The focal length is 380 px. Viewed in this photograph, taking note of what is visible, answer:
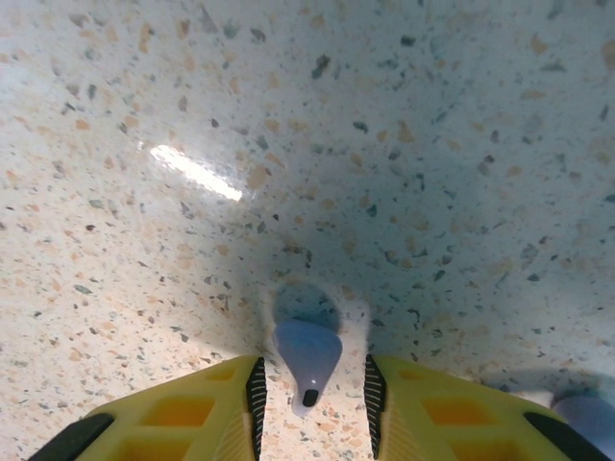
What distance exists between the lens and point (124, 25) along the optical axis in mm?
68

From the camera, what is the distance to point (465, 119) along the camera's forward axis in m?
0.07

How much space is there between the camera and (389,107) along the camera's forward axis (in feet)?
0.22

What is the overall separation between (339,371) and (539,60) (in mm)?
80

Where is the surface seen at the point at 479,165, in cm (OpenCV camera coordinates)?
(3.2, -1.3, 7.0)

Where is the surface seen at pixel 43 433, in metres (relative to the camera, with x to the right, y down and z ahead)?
(-0.093, 0.070, 0.131)

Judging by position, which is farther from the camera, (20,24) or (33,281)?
(33,281)

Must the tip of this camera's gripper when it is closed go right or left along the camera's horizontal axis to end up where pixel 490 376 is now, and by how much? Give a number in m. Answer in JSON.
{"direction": "right", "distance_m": 0.043}

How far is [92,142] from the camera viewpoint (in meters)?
0.08

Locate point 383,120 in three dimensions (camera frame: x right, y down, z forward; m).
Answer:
(0.014, -0.021, 0.069)

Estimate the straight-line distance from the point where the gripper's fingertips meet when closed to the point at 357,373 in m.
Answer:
0.01

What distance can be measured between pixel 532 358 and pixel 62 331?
0.407 ft

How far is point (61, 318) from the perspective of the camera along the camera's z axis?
4.09 inches

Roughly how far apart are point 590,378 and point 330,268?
67 millimetres

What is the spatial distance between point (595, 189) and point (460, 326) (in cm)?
3.8

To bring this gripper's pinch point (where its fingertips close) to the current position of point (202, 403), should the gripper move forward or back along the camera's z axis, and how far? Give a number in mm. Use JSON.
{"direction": "back", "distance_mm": 23}

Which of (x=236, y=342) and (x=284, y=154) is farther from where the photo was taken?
(x=236, y=342)

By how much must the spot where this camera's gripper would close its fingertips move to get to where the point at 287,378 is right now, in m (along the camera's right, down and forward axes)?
(-0.007, 0.005, 0.009)

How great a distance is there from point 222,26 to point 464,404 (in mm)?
81

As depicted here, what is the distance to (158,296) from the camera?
95 mm

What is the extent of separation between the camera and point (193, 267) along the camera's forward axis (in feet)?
0.29

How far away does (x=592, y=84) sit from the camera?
6.1 cm

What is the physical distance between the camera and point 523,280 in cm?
7.9

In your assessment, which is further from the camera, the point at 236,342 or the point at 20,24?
the point at 236,342

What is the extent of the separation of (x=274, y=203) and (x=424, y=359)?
0.05 meters
